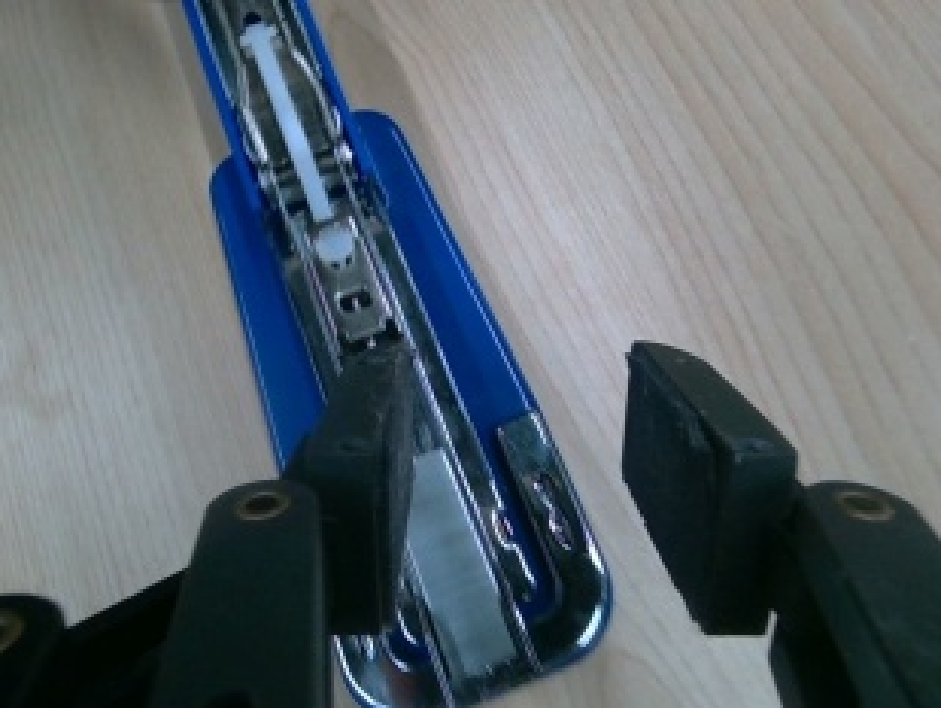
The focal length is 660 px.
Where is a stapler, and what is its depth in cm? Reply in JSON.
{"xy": [350, 278], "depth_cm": 12.7}
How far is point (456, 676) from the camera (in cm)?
10.9
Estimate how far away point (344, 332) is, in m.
0.12
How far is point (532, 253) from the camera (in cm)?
16.2
